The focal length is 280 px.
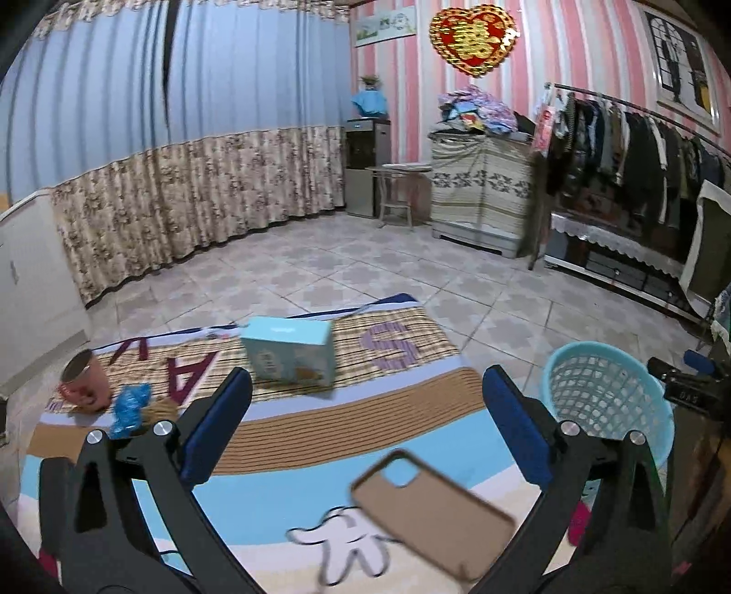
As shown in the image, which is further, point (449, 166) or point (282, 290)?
point (449, 166)

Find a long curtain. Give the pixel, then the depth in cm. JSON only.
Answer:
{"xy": [182, 136], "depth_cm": 162.7}

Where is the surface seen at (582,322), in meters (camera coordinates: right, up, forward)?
(1.176, -0.170, 1.190)

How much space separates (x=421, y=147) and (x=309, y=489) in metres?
2.83

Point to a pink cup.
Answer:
[84, 379]

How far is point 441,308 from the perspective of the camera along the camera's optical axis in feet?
4.50

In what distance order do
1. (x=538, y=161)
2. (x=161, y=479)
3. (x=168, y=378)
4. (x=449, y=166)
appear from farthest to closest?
(x=449, y=166), (x=538, y=161), (x=168, y=378), (x=161, y=479)

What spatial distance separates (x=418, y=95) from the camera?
2228mm

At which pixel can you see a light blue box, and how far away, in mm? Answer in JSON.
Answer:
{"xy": [288, 354], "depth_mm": 318}

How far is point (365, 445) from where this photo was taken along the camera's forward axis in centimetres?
26.2

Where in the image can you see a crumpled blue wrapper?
[130,406]

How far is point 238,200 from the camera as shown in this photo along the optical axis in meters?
2.25

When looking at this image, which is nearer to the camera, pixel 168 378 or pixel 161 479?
pixel 161 479

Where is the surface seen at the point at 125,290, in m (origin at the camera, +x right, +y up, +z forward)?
(-1.834, 0.004, 1.591)

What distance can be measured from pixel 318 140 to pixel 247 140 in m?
0.76

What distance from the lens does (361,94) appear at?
2.36 meters

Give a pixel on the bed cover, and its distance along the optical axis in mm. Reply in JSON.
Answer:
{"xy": [319, 438], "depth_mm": 269}

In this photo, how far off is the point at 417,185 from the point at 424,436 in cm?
258.3

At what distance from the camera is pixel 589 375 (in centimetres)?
35.1

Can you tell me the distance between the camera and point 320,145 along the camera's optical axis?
102.37 inches

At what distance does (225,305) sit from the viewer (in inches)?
55.56

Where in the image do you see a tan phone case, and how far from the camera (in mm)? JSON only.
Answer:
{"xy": [432, 511], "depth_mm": 189}

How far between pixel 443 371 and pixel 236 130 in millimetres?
2489
